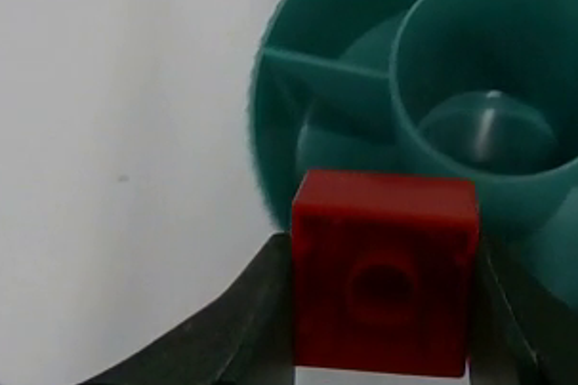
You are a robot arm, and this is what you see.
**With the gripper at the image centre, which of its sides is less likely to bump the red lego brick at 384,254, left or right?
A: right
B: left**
B

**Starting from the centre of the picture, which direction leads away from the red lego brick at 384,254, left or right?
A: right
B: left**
B

